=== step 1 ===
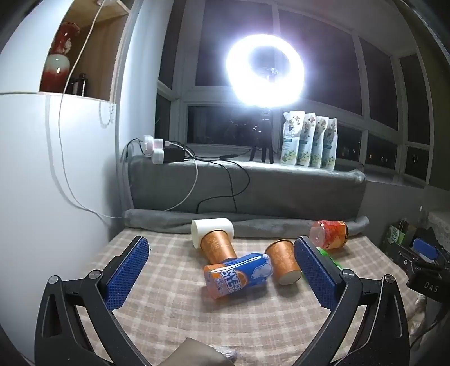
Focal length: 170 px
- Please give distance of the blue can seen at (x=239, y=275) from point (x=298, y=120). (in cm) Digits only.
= 59.1
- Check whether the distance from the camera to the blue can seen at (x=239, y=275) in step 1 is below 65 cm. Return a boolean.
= true
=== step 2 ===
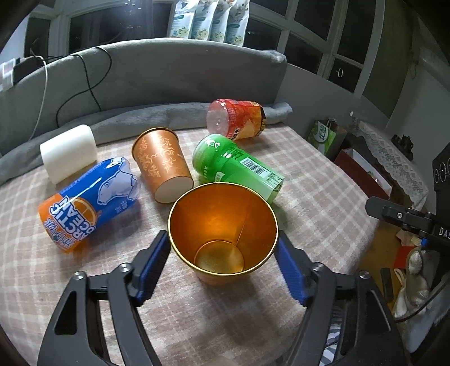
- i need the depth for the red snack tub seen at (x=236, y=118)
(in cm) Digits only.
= 28.4
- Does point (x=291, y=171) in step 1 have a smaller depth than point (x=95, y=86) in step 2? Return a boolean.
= false
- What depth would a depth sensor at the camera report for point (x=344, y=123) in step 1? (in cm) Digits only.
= 112.1
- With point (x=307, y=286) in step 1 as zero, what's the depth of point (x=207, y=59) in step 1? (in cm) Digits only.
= 74.8
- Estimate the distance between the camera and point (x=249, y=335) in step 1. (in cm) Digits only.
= 19.6
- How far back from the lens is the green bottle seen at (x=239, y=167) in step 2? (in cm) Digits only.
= 20.0
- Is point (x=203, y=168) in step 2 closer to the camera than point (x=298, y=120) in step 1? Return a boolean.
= true
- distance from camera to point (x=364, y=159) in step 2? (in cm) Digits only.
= 65.5
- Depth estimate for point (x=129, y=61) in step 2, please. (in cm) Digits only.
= 23.3
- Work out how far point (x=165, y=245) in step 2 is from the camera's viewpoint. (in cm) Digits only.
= 10.1
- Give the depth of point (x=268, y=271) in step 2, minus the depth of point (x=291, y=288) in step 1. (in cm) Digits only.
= -12.3
